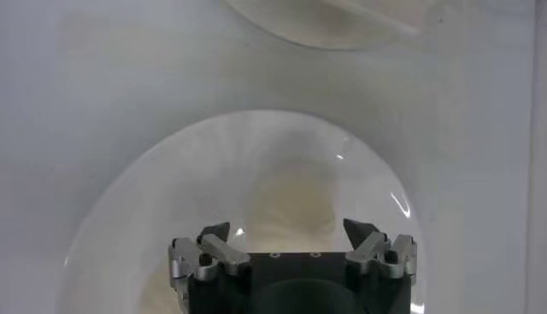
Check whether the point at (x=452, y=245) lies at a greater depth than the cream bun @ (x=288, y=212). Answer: yes
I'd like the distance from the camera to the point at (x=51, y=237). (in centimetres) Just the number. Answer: 21.2
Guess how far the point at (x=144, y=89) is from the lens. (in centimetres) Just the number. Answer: 23.2
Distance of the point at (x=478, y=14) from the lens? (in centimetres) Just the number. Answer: 33.1
